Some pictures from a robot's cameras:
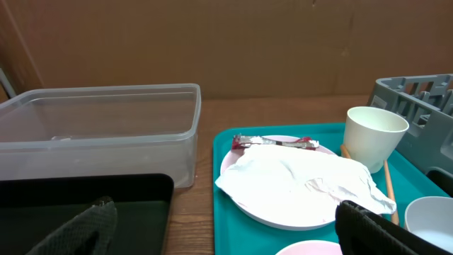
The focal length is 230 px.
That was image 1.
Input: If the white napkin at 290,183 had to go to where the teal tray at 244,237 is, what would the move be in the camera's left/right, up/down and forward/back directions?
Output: left 6.2 cm, then down 5.5 cm, then back 3.3 cm
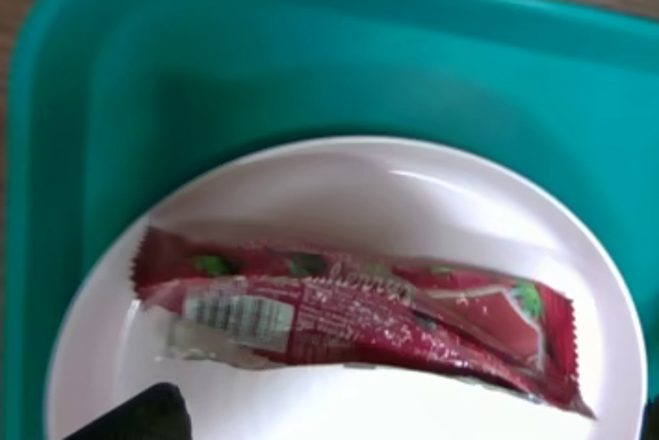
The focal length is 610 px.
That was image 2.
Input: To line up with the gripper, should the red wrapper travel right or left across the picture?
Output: right
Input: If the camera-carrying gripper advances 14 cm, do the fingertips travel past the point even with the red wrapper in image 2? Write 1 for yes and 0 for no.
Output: 1
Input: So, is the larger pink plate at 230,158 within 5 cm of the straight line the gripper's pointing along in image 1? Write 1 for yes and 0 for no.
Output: 0
